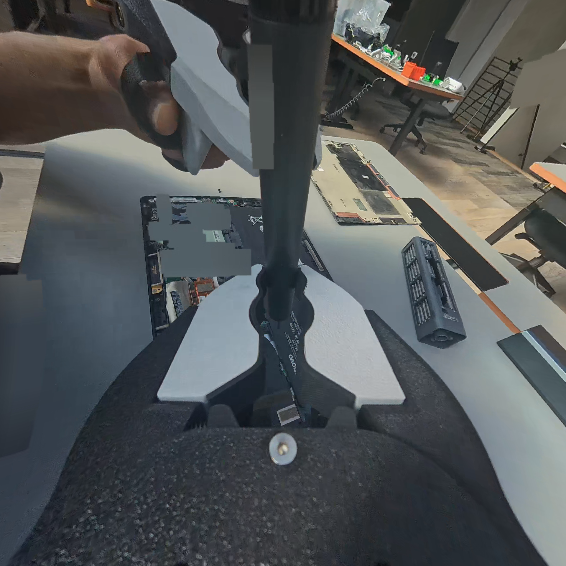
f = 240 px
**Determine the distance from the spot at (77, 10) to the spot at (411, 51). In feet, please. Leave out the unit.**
8.6

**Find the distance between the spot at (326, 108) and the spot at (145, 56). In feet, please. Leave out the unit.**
13.2

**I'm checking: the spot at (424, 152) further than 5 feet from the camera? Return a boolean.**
true

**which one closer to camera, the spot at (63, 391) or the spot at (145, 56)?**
spot at (145, 56)

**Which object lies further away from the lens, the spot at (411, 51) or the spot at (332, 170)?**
spot at (411, 51)

